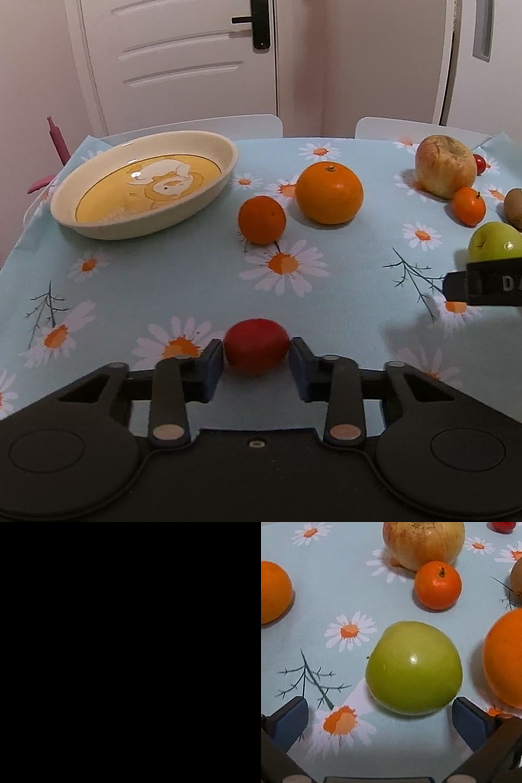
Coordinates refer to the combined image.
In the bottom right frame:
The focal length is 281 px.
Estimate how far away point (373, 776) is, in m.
0.15
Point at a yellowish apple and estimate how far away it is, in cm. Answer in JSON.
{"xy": [423, 532], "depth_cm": 21.3}
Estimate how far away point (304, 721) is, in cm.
13.1
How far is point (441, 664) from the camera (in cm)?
14.3
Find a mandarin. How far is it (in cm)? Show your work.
Pixel: (437, 585)
Opposite edges: (434, 611), (441, 561)
Apparent span = sqrt((441 - 434)^2 + (611 - 561)^2) = 50 px
True span ≈ 4.0 cm
Distance from the camera = focal length * true span / apparent span = 281 * 4.0 / 50 = 22.5 cm
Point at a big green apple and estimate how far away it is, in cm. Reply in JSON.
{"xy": [413, 667], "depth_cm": 14.2}
